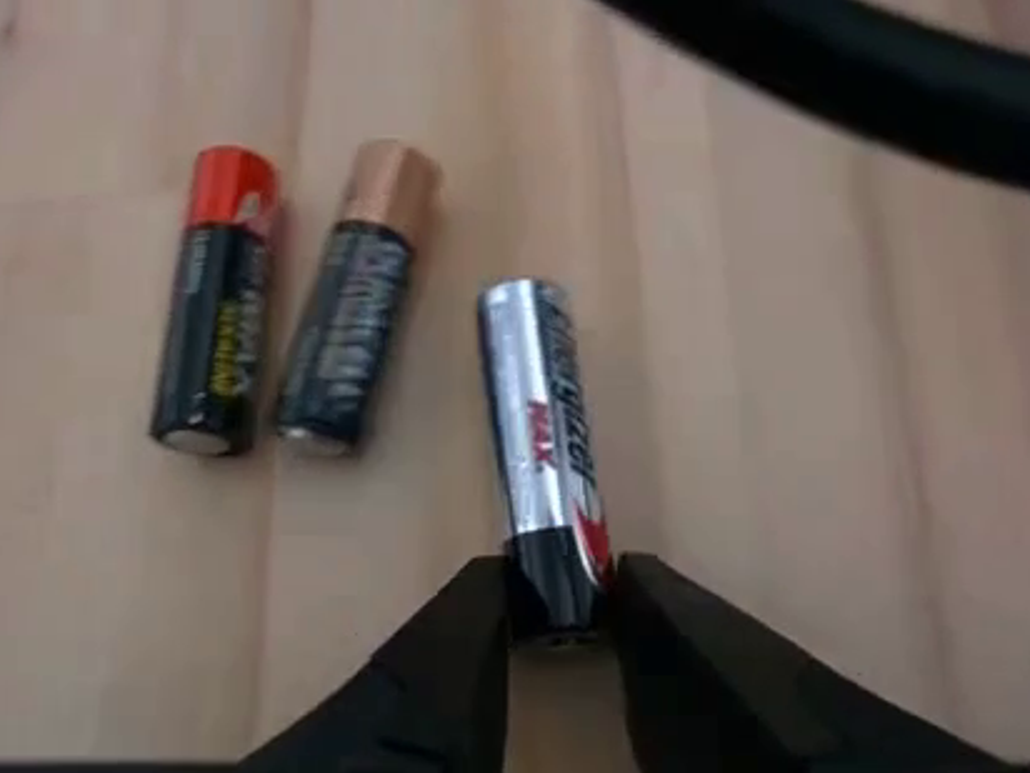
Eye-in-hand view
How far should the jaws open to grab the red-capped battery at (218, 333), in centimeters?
roughly 1.3 cm
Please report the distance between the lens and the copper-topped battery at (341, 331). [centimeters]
I'd estimate 11.2 cm.
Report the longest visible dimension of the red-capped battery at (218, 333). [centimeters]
It's 4.8 cm long.
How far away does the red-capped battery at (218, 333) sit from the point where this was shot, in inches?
Somewhere near 4.6 in.
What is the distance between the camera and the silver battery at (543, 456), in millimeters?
Maybe 101 mm.
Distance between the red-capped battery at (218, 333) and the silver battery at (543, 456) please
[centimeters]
Around 5.1 cm, point to point.
